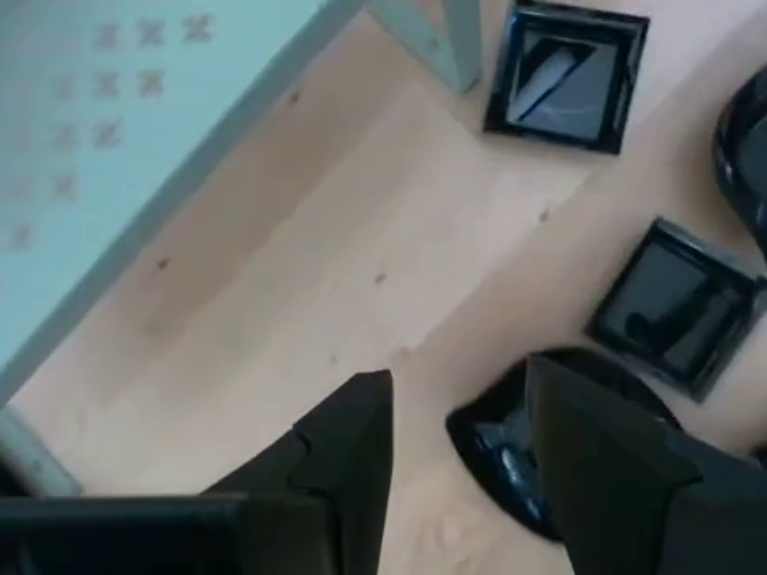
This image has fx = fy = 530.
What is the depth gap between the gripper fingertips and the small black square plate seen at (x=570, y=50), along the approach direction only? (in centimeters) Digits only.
16
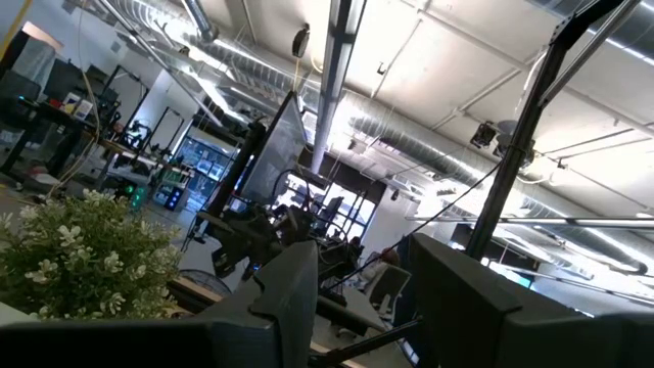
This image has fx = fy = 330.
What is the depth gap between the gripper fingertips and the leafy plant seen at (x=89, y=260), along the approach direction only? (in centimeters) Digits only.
16
